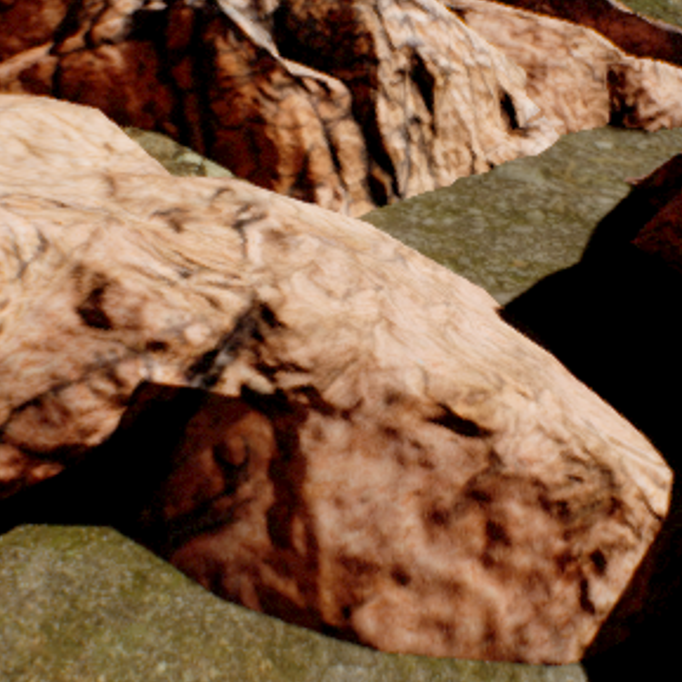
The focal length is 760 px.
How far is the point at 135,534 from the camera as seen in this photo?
12.8 metres

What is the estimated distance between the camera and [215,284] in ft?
43.5

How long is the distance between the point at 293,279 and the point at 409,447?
3.78 m

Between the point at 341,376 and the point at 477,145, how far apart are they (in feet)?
47.8

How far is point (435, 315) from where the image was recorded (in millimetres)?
14678

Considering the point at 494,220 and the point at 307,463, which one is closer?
the point at 307,463

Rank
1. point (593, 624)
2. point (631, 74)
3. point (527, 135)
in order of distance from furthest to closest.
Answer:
point (631, 74)
point (527, 135)
point (593, 624)

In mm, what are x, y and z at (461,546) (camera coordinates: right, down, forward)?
(1909, 3066, 11822)

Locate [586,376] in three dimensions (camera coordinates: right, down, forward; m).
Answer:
(5.49, 0.75, 16.32)

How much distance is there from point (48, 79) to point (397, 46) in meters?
9.82

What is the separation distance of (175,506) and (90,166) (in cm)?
914

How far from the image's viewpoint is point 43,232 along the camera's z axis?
13125 mm

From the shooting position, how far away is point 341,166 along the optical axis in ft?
70.6

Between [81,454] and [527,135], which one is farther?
[527,135]

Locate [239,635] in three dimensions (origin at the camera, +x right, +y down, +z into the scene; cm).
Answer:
(-133, 412, 1177)

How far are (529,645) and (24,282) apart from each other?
31.4ft

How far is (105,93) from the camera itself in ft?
69.6

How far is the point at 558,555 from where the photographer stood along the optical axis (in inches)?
460

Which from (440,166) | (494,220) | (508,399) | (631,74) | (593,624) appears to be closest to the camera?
(593,624)

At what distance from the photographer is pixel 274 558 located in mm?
12141

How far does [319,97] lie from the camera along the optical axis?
21.3 m

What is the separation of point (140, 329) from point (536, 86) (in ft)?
68.6

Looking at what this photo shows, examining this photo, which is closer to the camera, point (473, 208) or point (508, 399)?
point (508, 399)
